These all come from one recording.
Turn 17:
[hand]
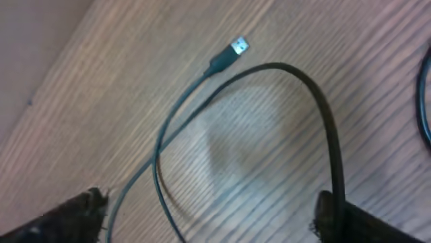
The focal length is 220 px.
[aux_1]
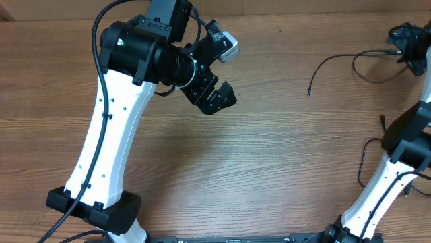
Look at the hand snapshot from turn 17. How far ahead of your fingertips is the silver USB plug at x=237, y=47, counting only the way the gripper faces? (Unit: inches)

5.8

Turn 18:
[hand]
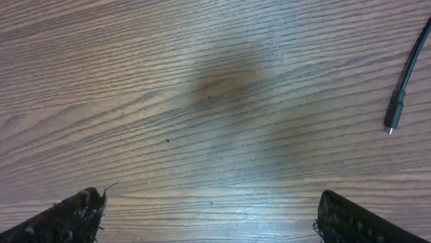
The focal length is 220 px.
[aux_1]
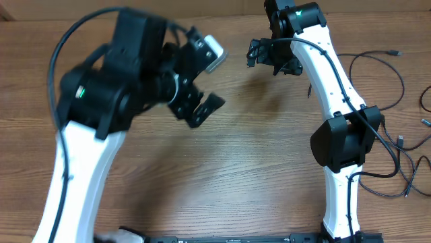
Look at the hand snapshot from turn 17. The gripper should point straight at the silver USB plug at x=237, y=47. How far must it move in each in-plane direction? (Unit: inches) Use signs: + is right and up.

+0.9, +1.9

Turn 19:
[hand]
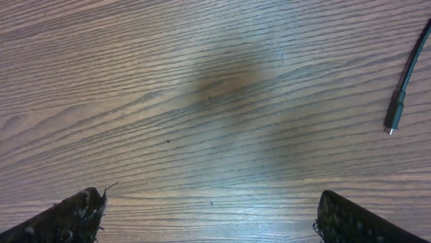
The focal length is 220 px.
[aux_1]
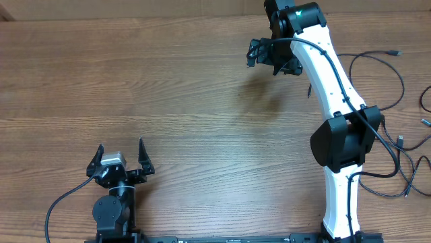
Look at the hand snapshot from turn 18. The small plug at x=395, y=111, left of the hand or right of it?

right

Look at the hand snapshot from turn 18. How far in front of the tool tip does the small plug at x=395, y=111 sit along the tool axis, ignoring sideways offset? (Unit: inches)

4.6

